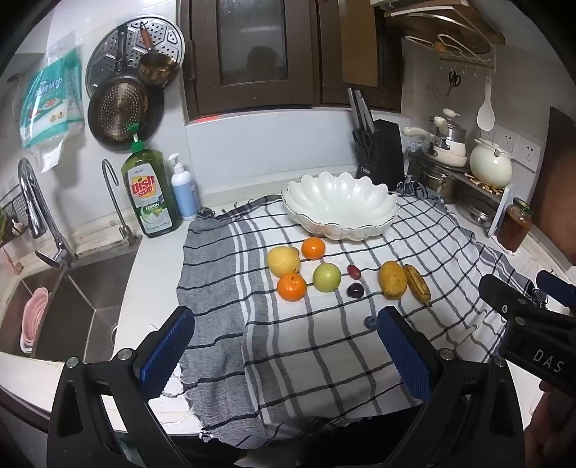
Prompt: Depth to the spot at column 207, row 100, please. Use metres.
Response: about 0.503 metres

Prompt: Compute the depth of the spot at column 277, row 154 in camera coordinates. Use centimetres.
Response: about 61.0 centimetres

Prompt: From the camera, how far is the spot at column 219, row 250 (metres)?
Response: about 0.465 metres

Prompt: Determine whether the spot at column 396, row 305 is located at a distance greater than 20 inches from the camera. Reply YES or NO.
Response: NO

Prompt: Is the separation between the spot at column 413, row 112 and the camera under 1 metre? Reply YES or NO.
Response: YES

